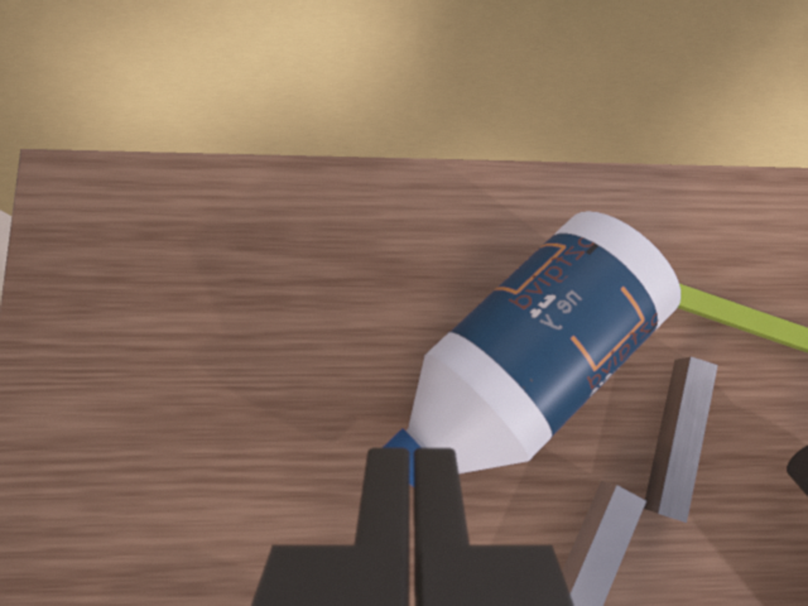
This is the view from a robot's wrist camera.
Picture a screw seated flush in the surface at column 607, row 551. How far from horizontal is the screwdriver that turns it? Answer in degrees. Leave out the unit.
90
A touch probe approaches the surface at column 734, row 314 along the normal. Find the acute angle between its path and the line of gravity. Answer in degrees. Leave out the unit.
1
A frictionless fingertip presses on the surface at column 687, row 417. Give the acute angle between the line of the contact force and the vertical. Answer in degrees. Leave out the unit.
0
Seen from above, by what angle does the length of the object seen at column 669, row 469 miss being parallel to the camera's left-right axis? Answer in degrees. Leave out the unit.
73
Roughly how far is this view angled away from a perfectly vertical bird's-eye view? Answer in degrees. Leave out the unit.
12
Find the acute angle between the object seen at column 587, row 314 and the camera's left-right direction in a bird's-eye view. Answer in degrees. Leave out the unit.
43
